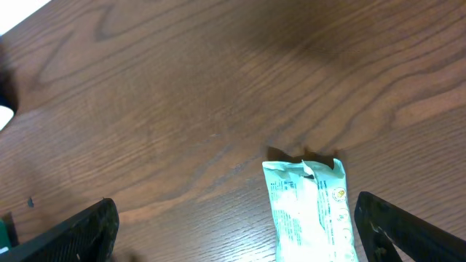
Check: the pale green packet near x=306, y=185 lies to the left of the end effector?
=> Nope
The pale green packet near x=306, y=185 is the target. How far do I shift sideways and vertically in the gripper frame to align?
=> Right: 7.0cm, down: 6.7cm
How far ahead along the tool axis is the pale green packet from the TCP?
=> ~10.6cm
